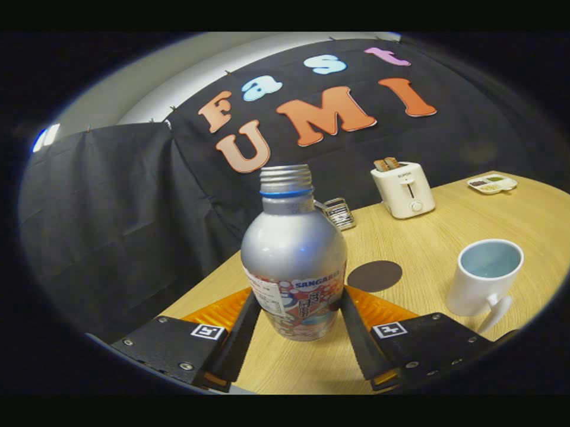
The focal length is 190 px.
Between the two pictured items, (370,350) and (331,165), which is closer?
(370,350)

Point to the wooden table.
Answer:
[419,249]

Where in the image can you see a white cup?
[488, 278]

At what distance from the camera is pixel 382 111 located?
2.164 feet

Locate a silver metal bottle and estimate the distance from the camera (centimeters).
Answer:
(293, 255), 9.5 centimeters

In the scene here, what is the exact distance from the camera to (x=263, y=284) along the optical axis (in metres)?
0.104

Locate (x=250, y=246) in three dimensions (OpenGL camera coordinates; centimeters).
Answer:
(-1.9, -2.1, -10.6)

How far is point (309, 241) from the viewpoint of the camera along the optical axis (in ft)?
0.321

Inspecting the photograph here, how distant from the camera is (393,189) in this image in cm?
47.1

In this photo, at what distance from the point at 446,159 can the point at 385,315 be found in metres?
0.873

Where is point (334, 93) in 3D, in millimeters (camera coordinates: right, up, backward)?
(222, 650, -728)

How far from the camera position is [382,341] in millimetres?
56

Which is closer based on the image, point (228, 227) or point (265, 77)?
point (265, 77)

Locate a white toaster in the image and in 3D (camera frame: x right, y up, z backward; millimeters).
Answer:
(404,190), at (321, 77, -452)

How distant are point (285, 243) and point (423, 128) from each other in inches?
34.87

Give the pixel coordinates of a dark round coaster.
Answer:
[374,276]

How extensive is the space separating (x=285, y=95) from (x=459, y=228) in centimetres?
101.2

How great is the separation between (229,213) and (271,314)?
134.4 cm

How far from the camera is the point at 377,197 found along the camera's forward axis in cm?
83.5

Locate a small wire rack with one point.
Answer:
[339, 212]

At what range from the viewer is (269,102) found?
91.2cm

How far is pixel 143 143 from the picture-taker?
1.098 metres

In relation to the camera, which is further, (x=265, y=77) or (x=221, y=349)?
(x=265, y=77)
